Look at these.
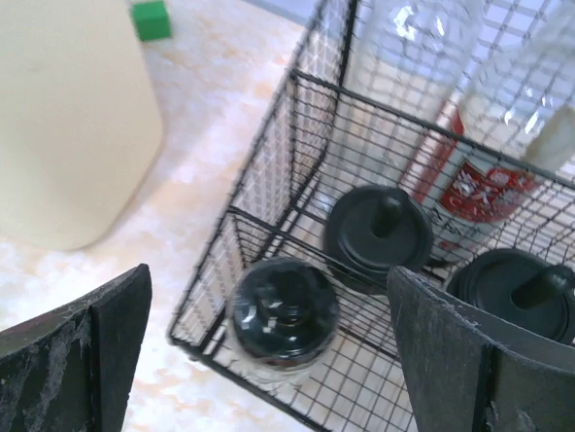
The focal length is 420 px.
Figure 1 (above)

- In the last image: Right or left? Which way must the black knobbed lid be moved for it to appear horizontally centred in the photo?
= left
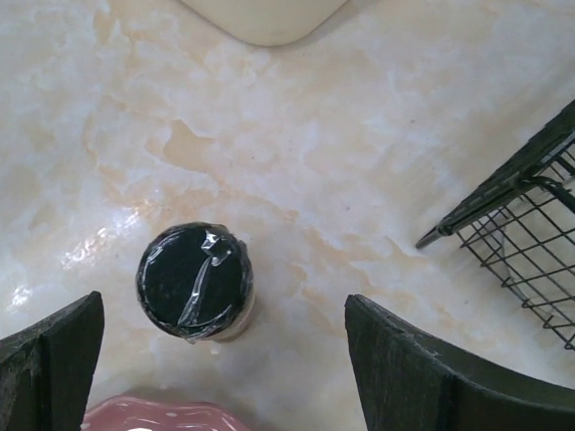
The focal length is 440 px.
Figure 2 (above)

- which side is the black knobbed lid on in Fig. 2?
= left
